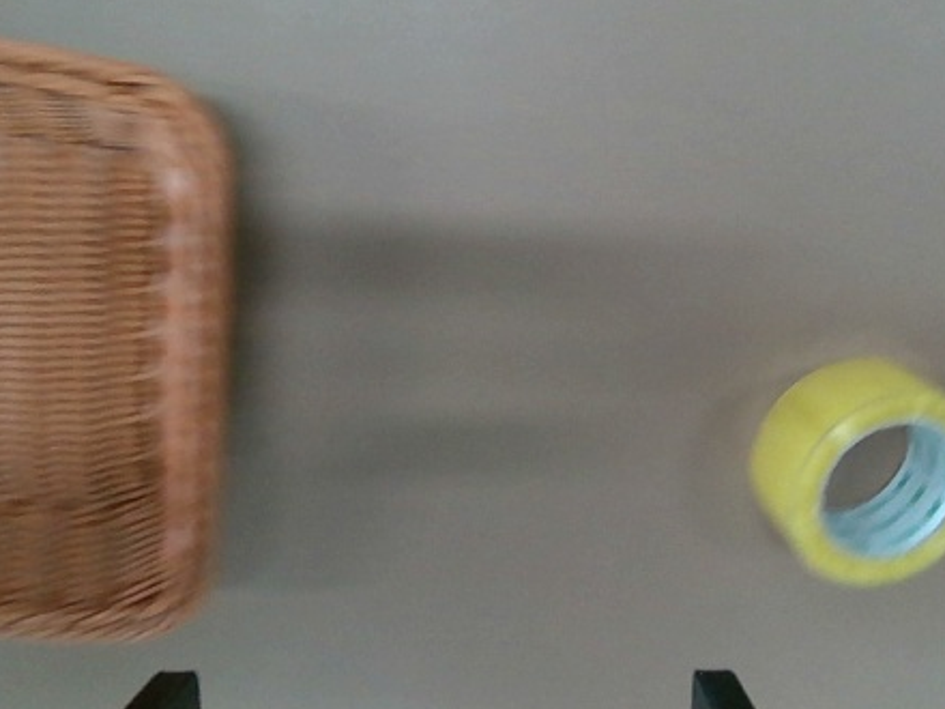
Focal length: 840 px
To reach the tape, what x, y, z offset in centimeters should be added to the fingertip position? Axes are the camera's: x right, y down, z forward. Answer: (20.7, 2.6, 27.3)
